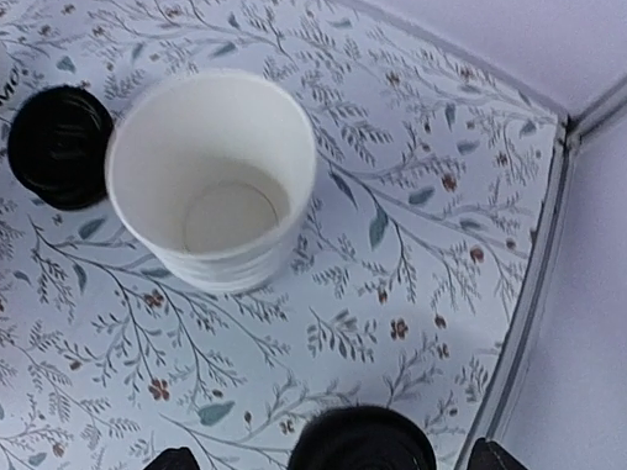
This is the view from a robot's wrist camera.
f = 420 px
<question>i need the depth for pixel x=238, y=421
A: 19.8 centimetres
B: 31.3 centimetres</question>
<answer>B: 31.3 centimetres</answer>
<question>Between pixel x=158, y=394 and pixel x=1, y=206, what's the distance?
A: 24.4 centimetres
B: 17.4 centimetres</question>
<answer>A: 24.4 centimetres</answer>
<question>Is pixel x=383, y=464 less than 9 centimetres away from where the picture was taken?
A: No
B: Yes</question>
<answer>A: No</answer>
